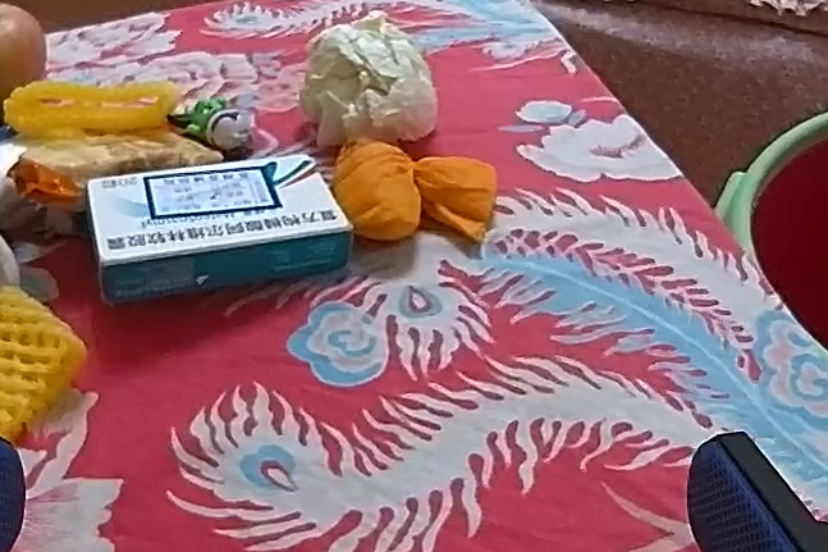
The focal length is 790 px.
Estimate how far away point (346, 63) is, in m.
0.347
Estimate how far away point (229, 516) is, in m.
0.207
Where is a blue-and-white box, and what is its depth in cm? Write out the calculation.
Pixel: (248, 219)
Opposite edges: (94, 242), (340, 208)
Apparent span = √((340 − 94)² + (242 − 208)²) = 248 px
Physical span ≈ 8.8 cm
Depth = focal length × physical span ÷ apparent span = 790 × 8.8 ÷ 248 = 28.0 cm
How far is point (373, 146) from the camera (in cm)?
30.9
